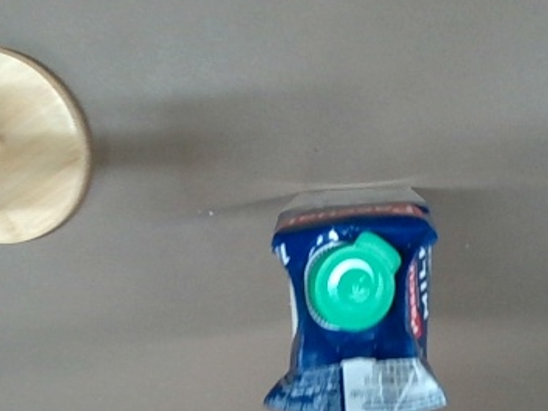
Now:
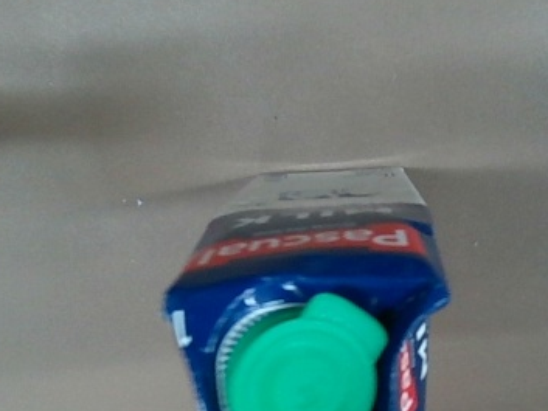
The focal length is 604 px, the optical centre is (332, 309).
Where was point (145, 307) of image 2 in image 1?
[211, 294]
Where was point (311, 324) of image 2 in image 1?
[358, 249]
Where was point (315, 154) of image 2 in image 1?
[345, 177]
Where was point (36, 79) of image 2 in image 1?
[140, 122]
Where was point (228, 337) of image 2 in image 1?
[310, 261]
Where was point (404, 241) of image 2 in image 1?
[411, 210]
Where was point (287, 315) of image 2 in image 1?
[344, 246]
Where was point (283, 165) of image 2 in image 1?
[320, 185]
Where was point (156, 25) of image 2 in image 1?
[229, 83]
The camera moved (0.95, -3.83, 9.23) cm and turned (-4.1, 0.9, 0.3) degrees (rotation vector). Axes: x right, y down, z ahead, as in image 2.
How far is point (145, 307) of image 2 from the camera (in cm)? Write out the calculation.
In image 1: (211, 294)
Lens distortion: small
With the camera's turn undone = (211, 294) rotated by (4.1, -0.9, -0.3) degrees = (200, 251)
Parallax in y = 251 - 307 = -56 px
Pixels from centre = 251 - 309 = -58 px
Depth = (focal length * move down - pixels from centre * move ahead) / parallax = (604 * (-3.83) - (-58) * 9.23) / (-56) = (-2313.32 - (-535.34)) / (-56) = -1777.98 / (-56) = 31.7 cm
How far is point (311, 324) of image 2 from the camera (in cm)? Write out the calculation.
In image 1: (358, 249)
Lens distortion: small
With the camera's turn undone = (358, 249) rotated by (4.1, -0.9, -0.3) degrees = (348, 205)
Parallax in y = 205 - 324 = -119 px
Pixels from centre = 205 - 309 = -104 px
Depth = (focal length * move down - pixels from centre * move ahead) / parallax = (604 * (-3.83) - (-104) * 9.23) / (-119) = (-2313.32 - (-959.92)) / (-119) = -1353.4 / (-119) = 11.4 cm
